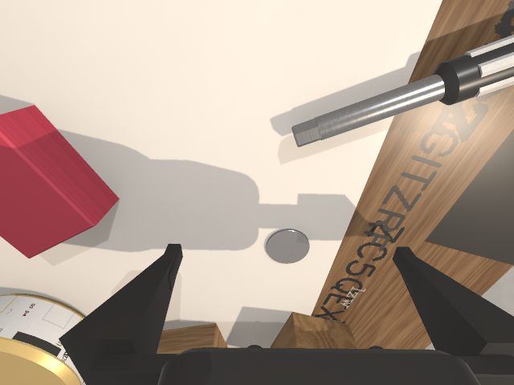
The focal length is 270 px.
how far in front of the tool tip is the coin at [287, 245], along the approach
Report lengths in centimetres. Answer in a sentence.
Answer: Counting only the direction the gripper points, the coin at [287, 245] is ahead of the jaw tips by 1.2 cm.
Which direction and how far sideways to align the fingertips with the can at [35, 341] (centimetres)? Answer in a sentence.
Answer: For the fingers to line up with the can at [35, 341], the hand should shift 14.1 cm left.
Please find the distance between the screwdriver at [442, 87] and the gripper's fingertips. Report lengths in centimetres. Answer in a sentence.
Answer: From the fingertips, the distance to the screwdriver at [442, 87] comes to 9.4 cm.
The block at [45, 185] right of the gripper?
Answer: nope
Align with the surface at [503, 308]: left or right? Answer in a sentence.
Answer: To grasp the surface at [503, 308], the jaws have to slide right.
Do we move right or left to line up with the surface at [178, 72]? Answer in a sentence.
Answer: With respect to the fingers, the surface at [178, 72] is located on the left.
